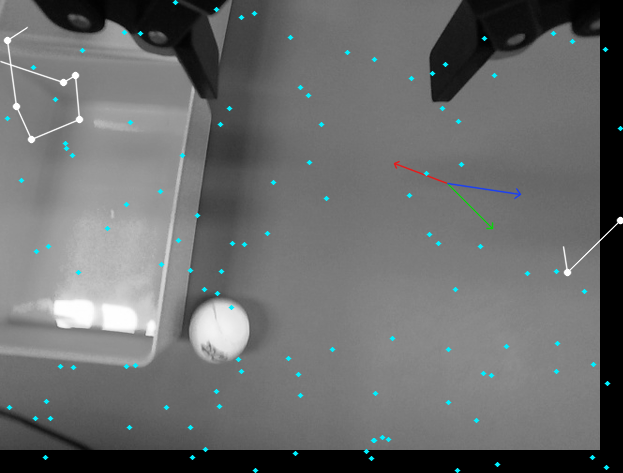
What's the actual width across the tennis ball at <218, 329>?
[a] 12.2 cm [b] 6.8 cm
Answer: [b]
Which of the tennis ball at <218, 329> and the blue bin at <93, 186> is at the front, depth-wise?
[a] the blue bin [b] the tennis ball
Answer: [b]
